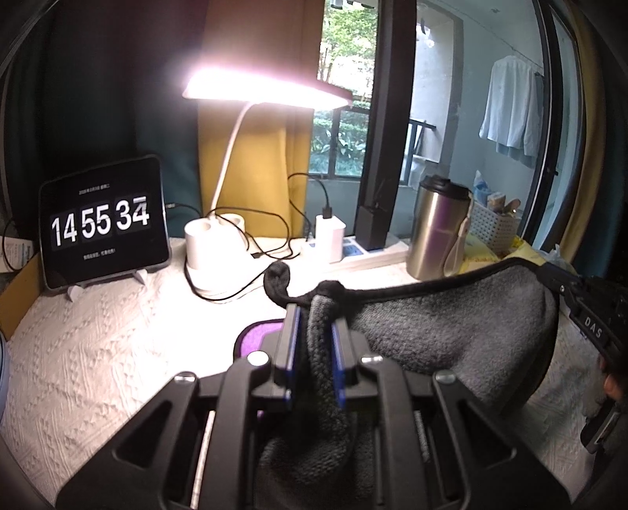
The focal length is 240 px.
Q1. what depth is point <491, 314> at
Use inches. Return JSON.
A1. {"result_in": 5.2}

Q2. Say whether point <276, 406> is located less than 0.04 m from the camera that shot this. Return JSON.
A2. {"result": false}

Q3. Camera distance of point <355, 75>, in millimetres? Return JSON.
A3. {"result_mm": 1766}

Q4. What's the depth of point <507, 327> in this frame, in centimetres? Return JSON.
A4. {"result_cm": 12.1}

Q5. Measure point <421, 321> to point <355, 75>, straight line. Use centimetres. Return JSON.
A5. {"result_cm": 237.9}

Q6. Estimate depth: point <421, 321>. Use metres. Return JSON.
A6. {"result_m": 0.134}

